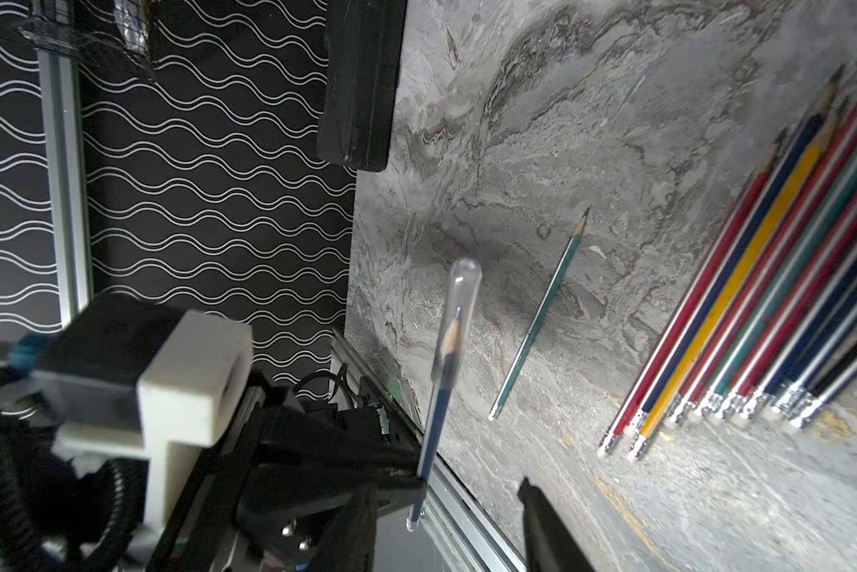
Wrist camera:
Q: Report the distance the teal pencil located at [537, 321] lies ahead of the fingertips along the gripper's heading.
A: 0.178 m
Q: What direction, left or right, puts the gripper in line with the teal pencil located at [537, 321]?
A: right
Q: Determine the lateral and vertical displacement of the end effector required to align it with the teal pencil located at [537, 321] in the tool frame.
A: right 0.064 m / down 0.043 m
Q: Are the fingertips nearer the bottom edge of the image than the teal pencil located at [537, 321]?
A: yes
